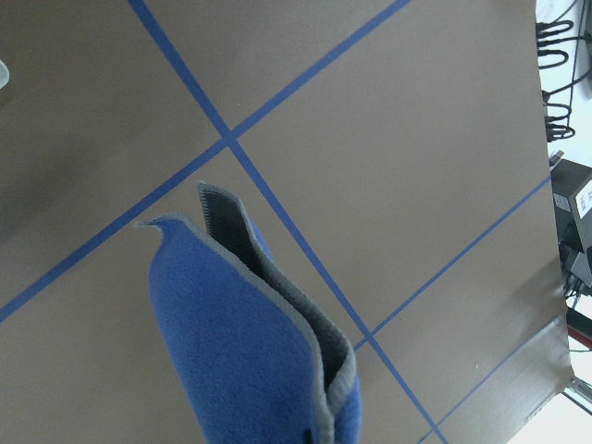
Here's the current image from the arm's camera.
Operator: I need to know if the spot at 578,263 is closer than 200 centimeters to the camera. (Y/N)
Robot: Y
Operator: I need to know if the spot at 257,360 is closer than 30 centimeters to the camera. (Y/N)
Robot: Y
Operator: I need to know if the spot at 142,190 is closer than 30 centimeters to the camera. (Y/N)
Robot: N
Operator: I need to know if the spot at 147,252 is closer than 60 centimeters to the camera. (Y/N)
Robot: Y
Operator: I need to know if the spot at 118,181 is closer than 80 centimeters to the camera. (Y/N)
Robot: Y
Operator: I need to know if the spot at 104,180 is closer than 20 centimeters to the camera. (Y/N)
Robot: N
